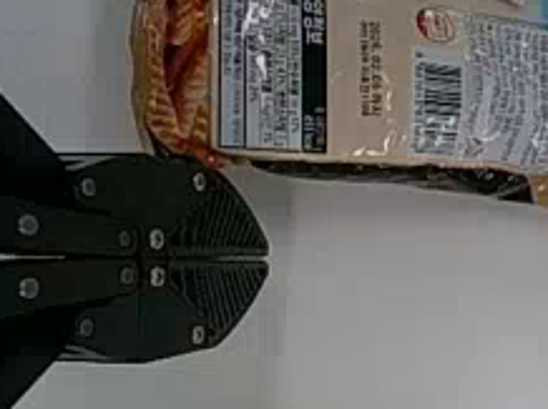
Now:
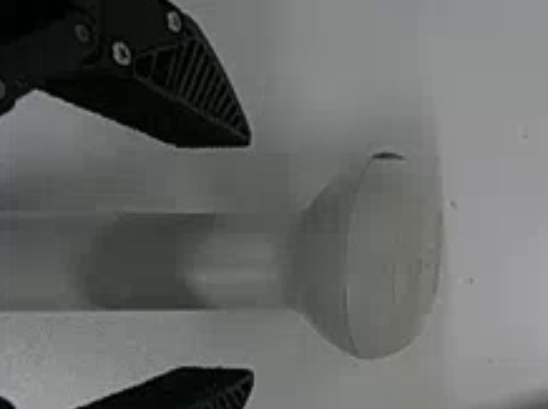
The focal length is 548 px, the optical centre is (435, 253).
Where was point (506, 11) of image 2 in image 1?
[387, 357]
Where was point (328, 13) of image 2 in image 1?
[194, 362]
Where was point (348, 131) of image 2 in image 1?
out of view
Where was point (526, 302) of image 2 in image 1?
out of view
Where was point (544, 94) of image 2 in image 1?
out of view
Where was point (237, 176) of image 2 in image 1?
out of view
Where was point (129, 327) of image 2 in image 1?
out of view
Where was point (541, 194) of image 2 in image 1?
out of view
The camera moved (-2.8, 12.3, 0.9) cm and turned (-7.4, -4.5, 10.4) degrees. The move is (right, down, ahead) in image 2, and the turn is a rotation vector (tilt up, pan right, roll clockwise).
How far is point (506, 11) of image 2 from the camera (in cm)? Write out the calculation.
In image 1: (387, 357)
Lens distortion: small
With the camera's turn undone = (387, 357) rotated by (7.4, 4.5, -10.4) degrees = (443, 288)
Parallax in y = 288 - 11 = 277 px
Pixels from centre = 288 - 253 = 35 px
Depth = (focal length × move down - pixels from centre × move ahead) / parallax = (548 × 12.3 - 35 × 0.9) / 277 = (6740.4 - 31.5) / 277 = 6708.9 / 277 = 24.2 cm
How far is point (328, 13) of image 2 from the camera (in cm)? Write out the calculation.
In image 1: (194, 362)
Lens distortion: small
With the camera's turn undone = (194, 362) rotated by (7.4, 4.5, -10.4) degrees = (264, 324)
Parallax in y = 324 - 13 = 311 px
Pixels from centre = 324 - 253 = 71 px
Depth = (focal length × move down - pixels from centre × move ahead) / parallax = (548 × 12.3 - 71 × 0.9) / 311 = (6740.4 - 63.9) / 311 = 6676.5 / 311 = 21.5 cm
